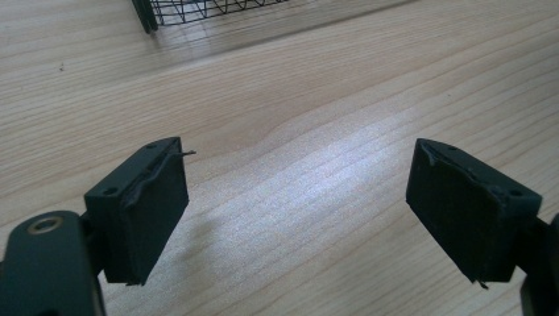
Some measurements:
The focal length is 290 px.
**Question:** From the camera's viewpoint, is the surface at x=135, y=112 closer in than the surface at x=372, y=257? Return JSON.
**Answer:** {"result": false}

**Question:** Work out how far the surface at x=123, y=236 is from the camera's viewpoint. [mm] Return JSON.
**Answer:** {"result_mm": 68}

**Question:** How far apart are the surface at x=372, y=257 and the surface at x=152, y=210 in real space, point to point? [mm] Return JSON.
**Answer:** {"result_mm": 92}

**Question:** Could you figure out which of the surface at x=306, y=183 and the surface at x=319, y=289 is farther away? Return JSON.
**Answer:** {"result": "surface at x=306, y=183"}

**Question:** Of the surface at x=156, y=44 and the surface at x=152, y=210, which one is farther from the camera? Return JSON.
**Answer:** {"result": "surface at x=156, y=44"}

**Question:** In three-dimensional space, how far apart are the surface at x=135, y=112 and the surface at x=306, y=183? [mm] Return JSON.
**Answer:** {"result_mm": 95}

